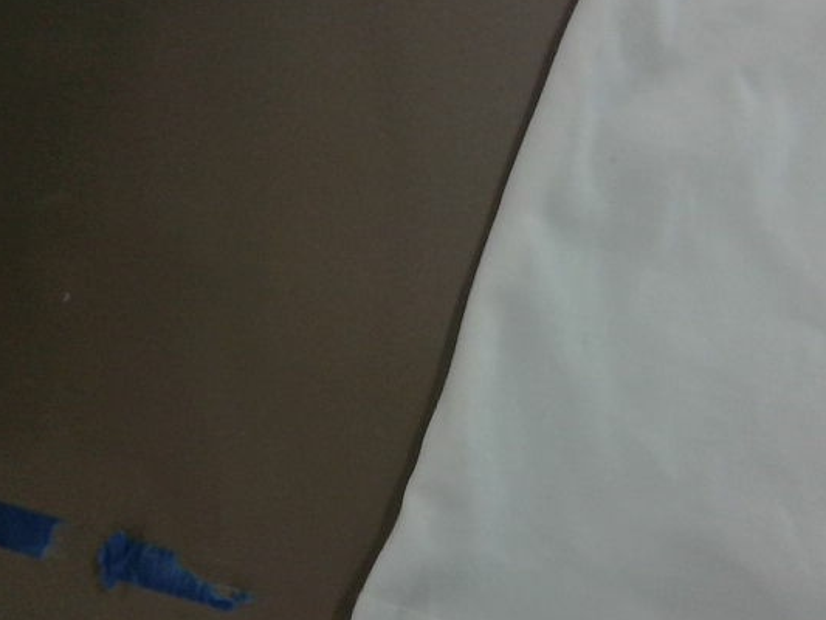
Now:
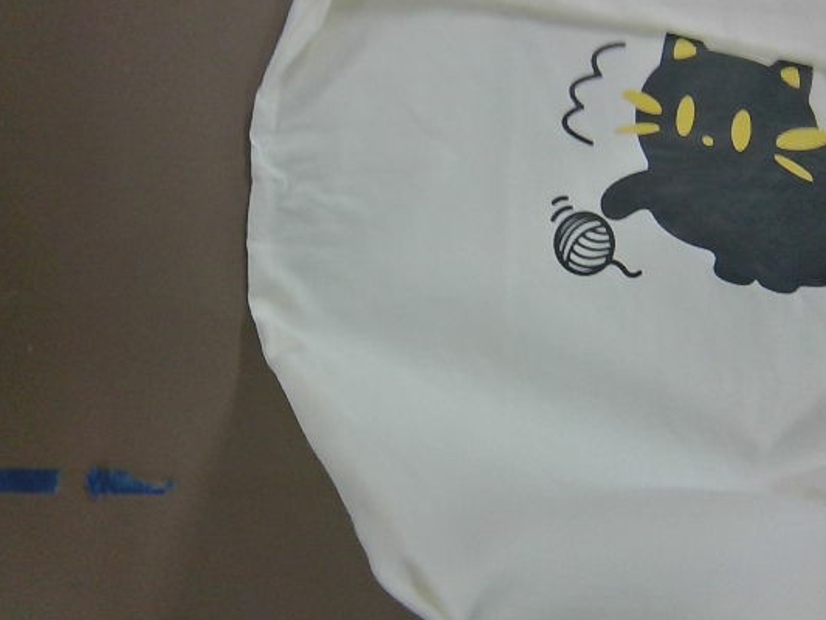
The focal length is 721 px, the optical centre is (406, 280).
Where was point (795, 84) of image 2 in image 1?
out of view
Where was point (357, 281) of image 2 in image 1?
[640, 320]
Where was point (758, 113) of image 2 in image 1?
out of view
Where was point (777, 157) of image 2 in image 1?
out of view
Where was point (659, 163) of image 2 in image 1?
out of view
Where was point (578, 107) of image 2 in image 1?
out of view
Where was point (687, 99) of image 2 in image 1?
out of view
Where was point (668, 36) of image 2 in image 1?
out of view
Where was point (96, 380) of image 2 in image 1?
[163, 381]
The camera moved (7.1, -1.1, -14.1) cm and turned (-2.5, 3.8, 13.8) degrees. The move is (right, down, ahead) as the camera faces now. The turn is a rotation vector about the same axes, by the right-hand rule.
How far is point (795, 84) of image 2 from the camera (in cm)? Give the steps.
In image 1: out of view, so can't triangulate
Depth ≈ 36.5 cm
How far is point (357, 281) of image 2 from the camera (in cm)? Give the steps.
In image 1: (640, 320)
Lens distortion: small
With the camera's turn undone = (640, 320) rotated by (2.5, -3.8, -13.8) degrees = (588, 238)
Disparity in x = 588 - 357 = 231 px
Pixels from centre = 588 - 406 = 182 px
Depth = (focal length * move right - pixels from centre * move ahead) / disparity = (721 * 7.1 - 182 * (-14.1)) / 231 = (5119.1 - (-2566.2)) / 231 = 7685.3 / 231 = 33.3 cm
